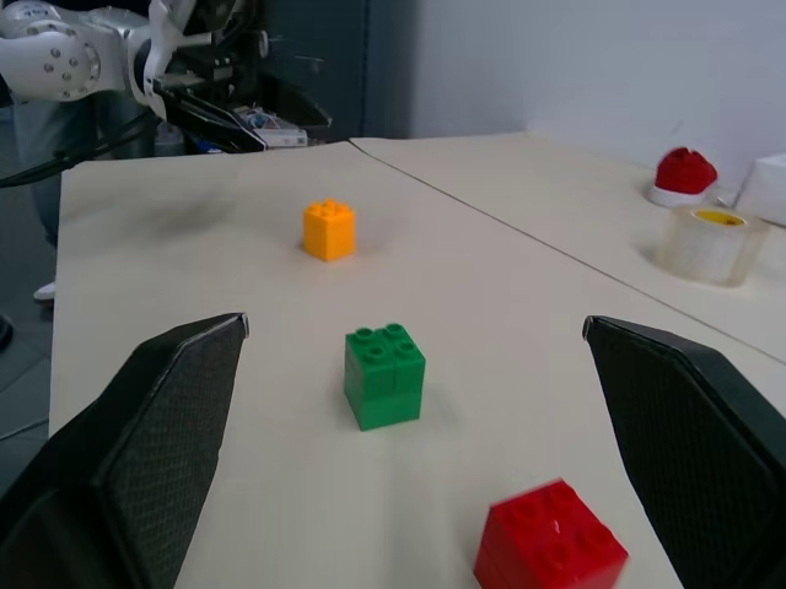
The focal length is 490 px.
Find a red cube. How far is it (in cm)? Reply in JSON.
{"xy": [544, 542], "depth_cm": 14.8}
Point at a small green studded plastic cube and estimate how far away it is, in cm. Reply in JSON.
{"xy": [383, 361], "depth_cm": 22.0}
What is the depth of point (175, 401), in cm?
6.8
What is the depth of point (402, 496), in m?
0.20
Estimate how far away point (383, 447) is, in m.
0.23
